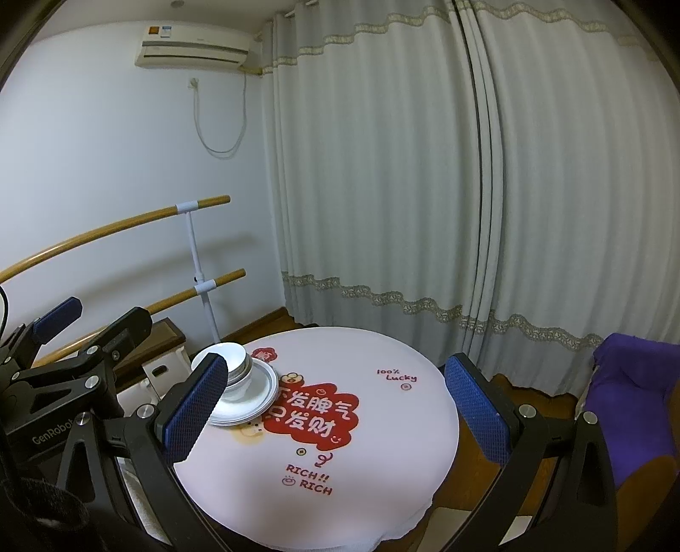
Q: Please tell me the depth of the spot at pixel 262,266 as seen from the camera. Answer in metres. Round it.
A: The camera sees the spot at pixel 262,266 at a depth of 2.04m.
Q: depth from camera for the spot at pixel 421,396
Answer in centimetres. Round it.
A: The camera sees the spot at pixel 421,396 at a depth of 47cm.
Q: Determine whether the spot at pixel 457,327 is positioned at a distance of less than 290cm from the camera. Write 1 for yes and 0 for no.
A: 1
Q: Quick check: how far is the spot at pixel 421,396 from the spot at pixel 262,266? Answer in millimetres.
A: From the spot at pixel 421,396 to the spot at pixel 262,266 it is 1769mm.
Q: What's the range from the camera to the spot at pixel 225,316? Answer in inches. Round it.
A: Along the camera's viewing axis, the spot at pixel 225,316 is 73in out.
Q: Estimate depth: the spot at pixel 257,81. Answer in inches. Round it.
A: The depth of the spot at pixel 257,81 is 63in.
